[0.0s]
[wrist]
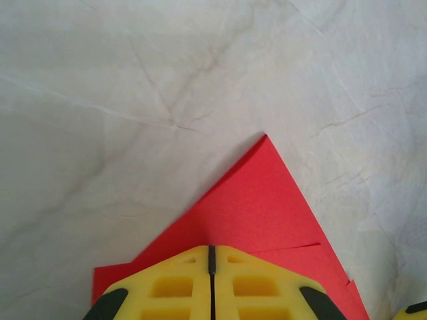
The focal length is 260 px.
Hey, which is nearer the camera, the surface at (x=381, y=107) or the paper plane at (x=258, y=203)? The paper plane at (x=258, y=203).
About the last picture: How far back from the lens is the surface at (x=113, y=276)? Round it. About 8 centimetres.
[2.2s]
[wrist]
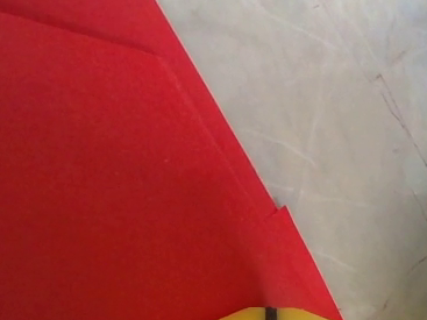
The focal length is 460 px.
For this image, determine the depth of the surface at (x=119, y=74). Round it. About 7 centimetres.
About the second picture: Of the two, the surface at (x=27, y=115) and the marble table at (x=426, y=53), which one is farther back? The marble table at (x=426, y=53).
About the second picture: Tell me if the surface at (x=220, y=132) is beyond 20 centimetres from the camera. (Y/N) N.
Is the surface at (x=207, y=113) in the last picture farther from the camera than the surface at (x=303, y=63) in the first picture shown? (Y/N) N.
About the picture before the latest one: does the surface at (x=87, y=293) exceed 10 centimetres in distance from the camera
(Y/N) N.
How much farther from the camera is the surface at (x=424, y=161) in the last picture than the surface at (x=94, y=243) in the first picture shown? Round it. 4 centimetres.
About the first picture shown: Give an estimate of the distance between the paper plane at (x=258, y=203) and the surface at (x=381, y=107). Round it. About 10 centimetres.
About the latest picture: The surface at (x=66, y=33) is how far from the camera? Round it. About 7 centimetres.
